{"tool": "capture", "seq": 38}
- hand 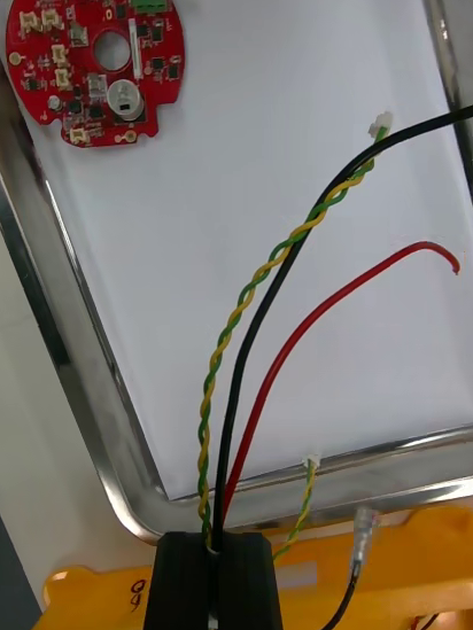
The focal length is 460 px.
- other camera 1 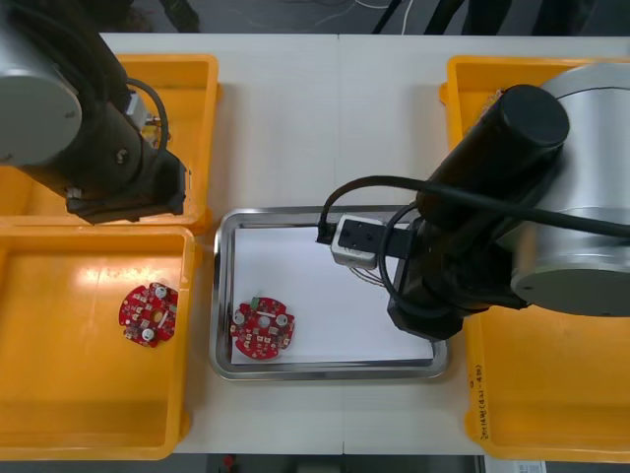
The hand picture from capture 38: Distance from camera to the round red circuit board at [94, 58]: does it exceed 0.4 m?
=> No
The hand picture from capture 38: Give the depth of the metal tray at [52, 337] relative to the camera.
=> The depth of the metal tray at [52, 337] is 0.237 m.
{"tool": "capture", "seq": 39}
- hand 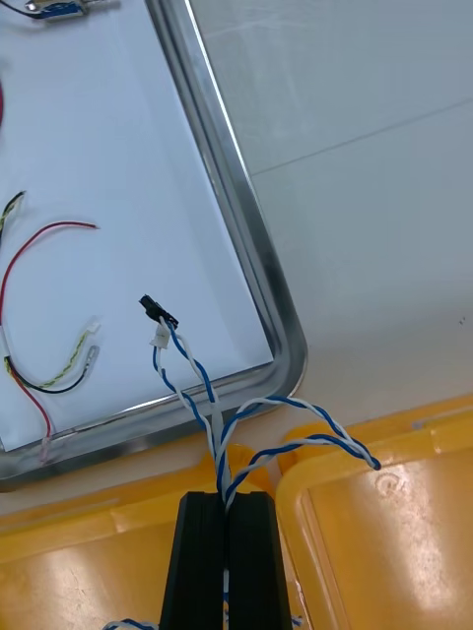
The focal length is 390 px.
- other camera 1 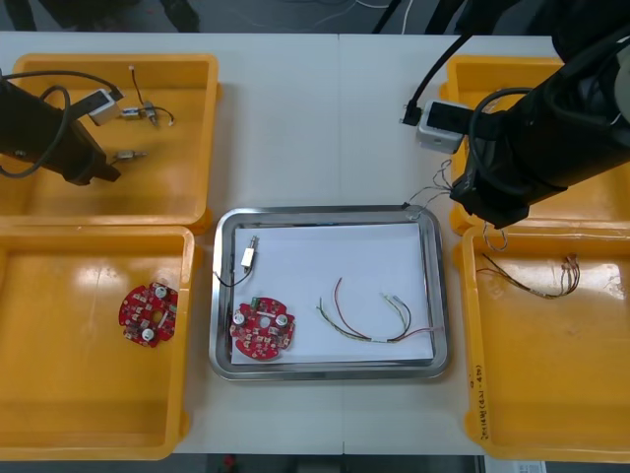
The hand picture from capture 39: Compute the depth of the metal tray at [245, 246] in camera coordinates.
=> From the lens, the metal tray at [245, 246] is about 0.258 m away.
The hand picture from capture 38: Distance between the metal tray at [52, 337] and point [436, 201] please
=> Going straight from the metal tray at [52, 337] to point [436, 201] covers 0.212 m.
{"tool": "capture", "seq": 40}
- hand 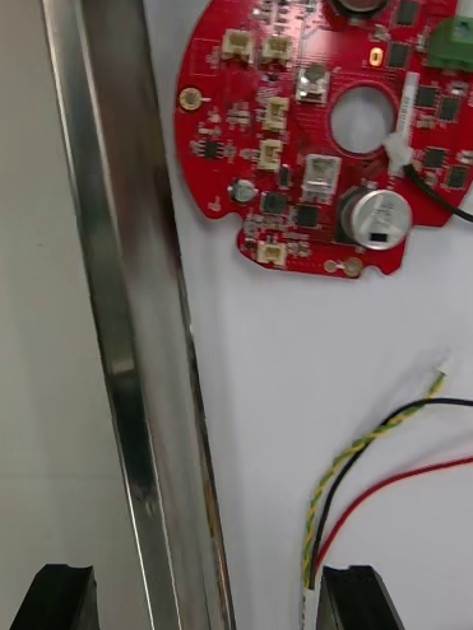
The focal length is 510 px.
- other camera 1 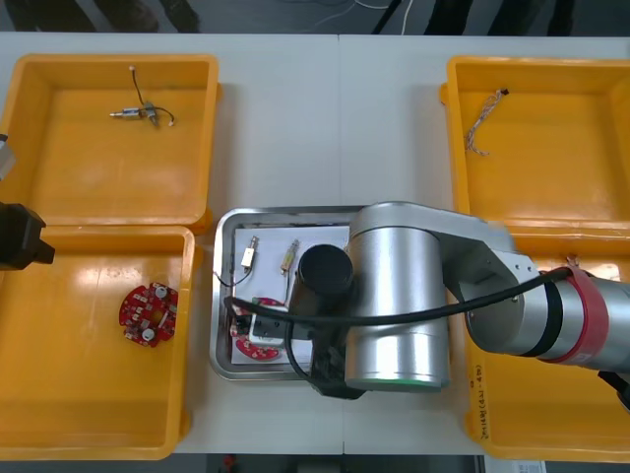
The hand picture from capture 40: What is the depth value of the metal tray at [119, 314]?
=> The metal tray at [119, 314] has a depth from the camera of 0.145 m.
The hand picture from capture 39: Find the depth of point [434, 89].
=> The depth of point [434, 89] is 0.254 m.
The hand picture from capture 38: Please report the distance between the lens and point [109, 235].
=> The camera's distance to point [109, 235] comes out to 0.253 m.
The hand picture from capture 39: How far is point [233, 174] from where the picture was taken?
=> Point [233, 174] has a depth from the camera of 0.236 m.
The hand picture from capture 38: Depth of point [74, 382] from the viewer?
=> Point [74, 382] is at a depth of 0.243 m.
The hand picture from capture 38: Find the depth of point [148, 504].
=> Point [148, 504] sits 0.265 m from the camera.
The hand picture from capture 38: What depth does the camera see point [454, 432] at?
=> The distance from the camera to point [454, 432] is 0.259 m.
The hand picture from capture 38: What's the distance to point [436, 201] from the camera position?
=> Point [436, 201] appears at a camera distance of 0.238 m.
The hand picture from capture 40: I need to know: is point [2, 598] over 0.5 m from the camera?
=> No
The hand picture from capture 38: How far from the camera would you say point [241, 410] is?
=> The distance between the lens and point [241, 410] is 0.267 m.
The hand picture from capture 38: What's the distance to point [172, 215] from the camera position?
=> The range from the camera to point [172, 215] is 0.248 m.
